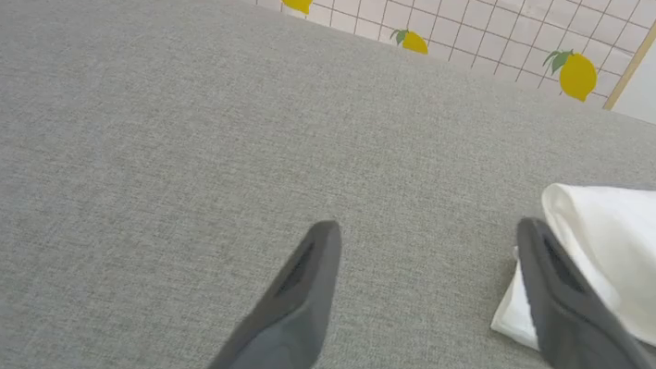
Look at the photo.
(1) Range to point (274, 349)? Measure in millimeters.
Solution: approx. 78 mm
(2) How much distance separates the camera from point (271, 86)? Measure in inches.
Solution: approx. 12.0 in
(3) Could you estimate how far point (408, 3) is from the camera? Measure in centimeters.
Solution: approx. 86.3 cm
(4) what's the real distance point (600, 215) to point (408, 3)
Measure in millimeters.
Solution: approx. 770 mm
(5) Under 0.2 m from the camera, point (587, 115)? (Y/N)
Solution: N
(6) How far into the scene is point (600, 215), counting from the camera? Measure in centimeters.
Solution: approx. 18.3 cm
